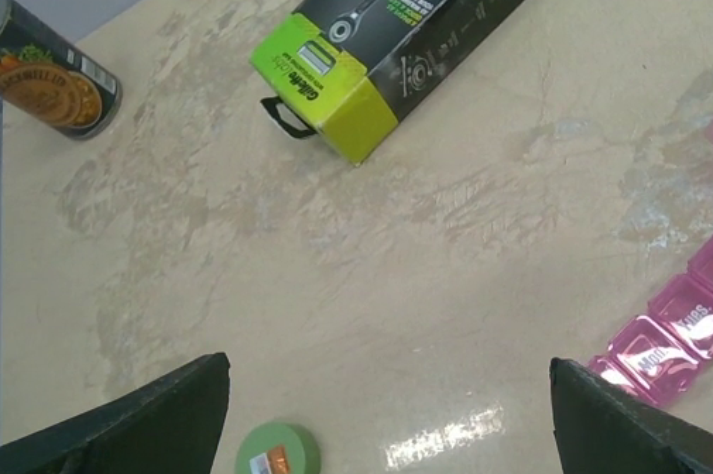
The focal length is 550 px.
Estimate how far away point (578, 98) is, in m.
0.35
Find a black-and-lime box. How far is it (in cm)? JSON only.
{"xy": [414, 0], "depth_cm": 35.0}
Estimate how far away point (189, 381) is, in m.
0.12
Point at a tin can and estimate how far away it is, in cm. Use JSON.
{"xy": [12, 54], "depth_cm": 42.1}
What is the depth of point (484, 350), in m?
0.32
